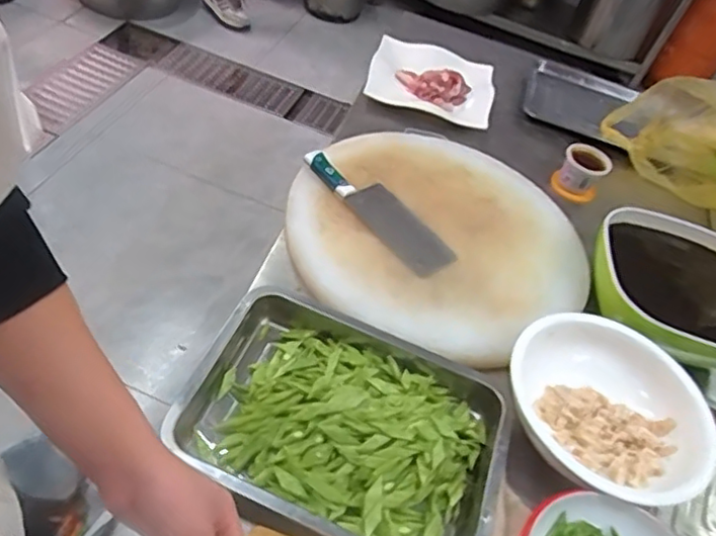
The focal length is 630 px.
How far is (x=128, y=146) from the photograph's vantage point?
2203mm

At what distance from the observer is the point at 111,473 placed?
0.44 metres

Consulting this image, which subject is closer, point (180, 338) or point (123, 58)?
point (180, 338)

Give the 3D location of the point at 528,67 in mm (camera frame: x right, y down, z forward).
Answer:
(382, -454, 1453)

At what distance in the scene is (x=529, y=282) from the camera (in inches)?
36.65

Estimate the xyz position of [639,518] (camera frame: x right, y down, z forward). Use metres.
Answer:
(0.292, 0.261, 0.678)

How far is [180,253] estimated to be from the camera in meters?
2.03

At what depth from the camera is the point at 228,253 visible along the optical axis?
2058mm

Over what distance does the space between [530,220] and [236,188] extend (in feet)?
4.67

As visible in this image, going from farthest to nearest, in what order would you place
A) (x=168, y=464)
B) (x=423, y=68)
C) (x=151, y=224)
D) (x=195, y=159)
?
(x=195, y=159)
(x=151, y=224)
(x=423, y=68)
(x=168, y=464)

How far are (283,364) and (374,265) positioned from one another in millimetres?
211

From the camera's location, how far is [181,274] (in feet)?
6.43

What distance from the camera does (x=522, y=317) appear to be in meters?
0.88

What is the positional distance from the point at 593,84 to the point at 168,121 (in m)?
1.51

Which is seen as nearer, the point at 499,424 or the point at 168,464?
the point at 168,464

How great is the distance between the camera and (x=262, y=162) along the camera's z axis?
2.31m

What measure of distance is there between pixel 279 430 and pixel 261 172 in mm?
1697

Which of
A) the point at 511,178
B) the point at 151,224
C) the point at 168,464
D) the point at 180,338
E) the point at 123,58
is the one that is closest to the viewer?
the point at 168,464

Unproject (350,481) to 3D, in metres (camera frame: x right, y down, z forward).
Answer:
(-0.008, 0.227, 0.670)

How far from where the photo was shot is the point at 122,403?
17.80 inches

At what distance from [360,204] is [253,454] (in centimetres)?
42.1

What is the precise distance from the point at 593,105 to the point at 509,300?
0.69 meters

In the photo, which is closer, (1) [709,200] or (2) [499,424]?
(2) [499,424]
